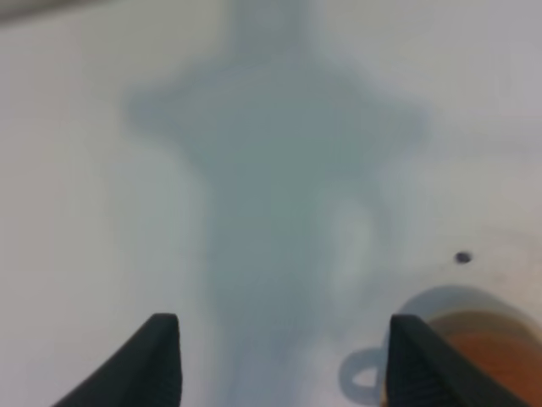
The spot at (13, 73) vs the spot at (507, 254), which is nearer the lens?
spot at (507, 254)
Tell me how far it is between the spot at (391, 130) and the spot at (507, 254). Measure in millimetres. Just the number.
108
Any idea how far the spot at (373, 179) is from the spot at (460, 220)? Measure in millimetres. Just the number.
61
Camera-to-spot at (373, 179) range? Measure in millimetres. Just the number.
343
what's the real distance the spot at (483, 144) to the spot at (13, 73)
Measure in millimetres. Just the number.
339
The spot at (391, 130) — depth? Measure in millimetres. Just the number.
346
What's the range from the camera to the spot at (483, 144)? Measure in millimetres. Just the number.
339
